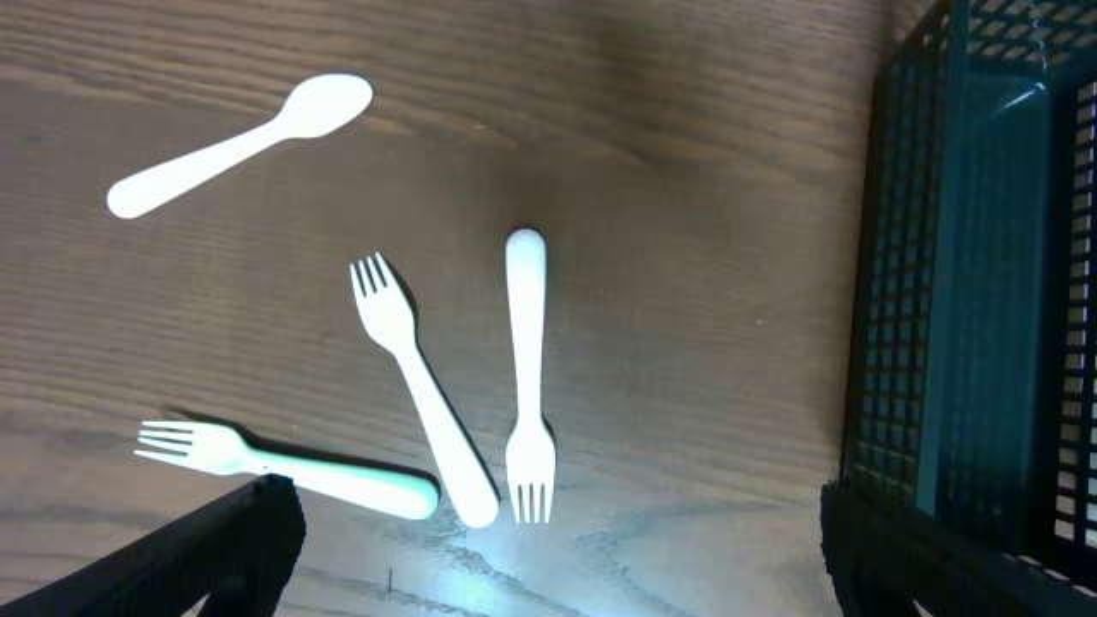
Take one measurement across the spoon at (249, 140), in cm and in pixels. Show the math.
True size ≈ 16.2 cm
Endpoints: (110, 210), (366, 82)
Size in pixels = sqrt((366 - 110)^2 + (210 - 82)^2) = 286 px
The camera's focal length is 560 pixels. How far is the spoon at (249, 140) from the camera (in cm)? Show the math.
Distance = focal length * true size / size in pixels = 560 * 16.2 / 286 = 31.7 cm
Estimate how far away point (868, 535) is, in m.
0.080
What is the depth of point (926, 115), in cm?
25.7
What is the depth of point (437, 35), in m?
0.324
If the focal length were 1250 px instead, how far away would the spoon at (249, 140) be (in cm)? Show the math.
Distance = focal length * true size / size in pixels = 1250 * 16.2 / 286 = 70.8 cm
